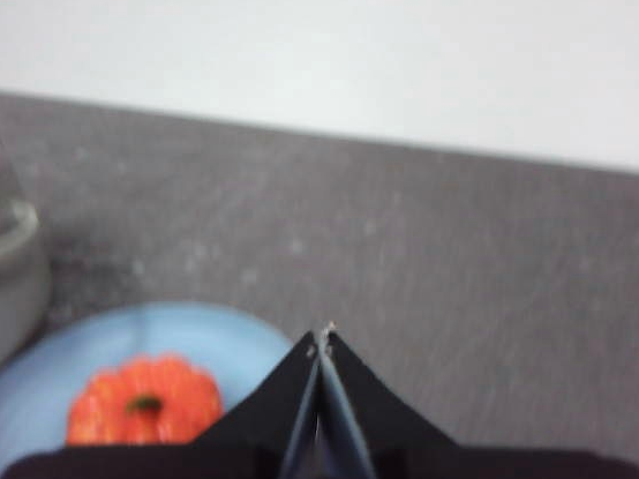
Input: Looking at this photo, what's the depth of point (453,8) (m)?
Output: approximately 0.684 meters
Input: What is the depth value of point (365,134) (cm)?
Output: approximately 80.0 centimeters
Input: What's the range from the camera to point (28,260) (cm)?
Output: approximately 31.7 centimeters
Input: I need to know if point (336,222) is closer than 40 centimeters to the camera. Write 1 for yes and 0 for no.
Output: 0
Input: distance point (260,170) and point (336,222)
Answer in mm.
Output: approximately 163 millimeters
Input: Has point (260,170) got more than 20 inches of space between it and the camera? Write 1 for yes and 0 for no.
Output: 1
